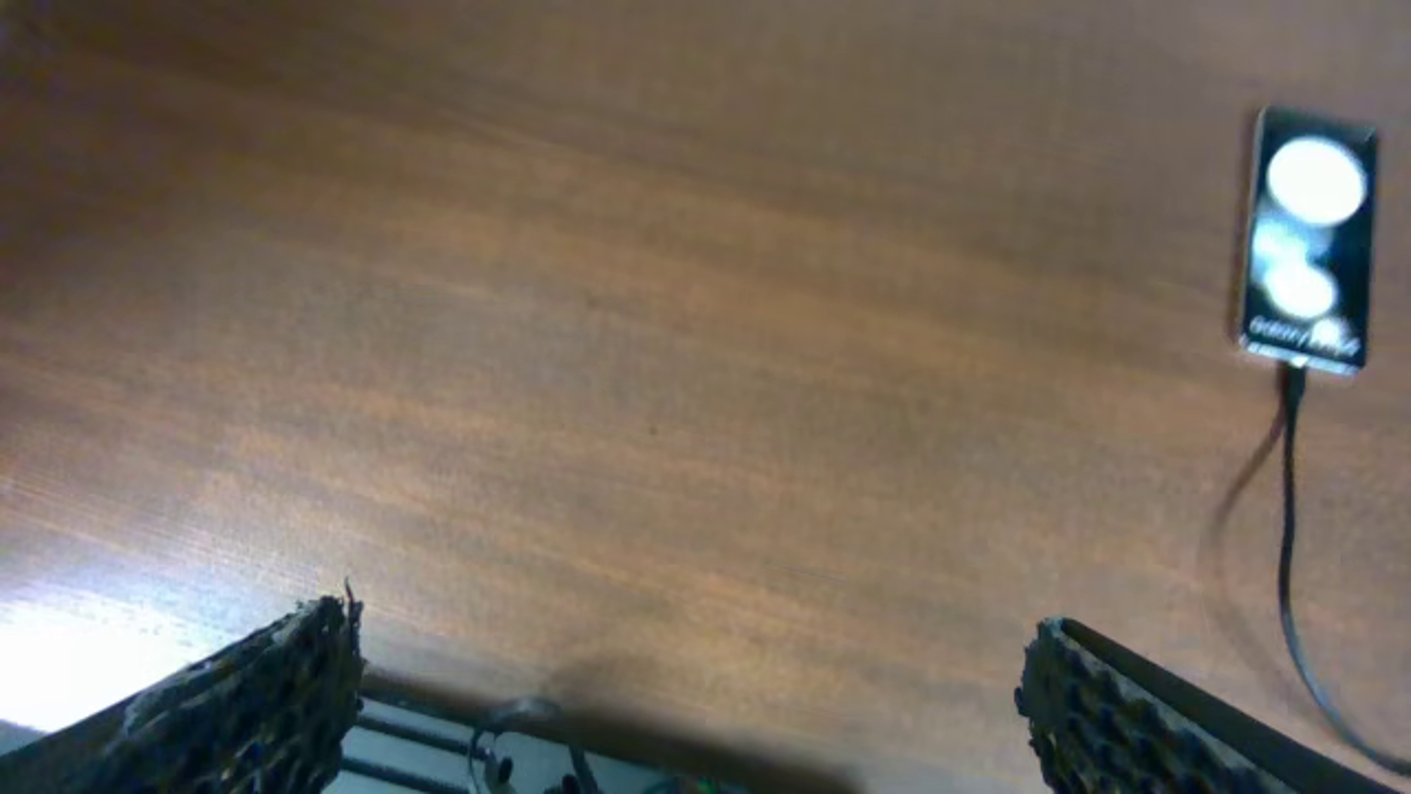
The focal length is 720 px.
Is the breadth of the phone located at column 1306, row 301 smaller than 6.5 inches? Yep
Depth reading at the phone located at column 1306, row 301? Roughly 16.5 inches.
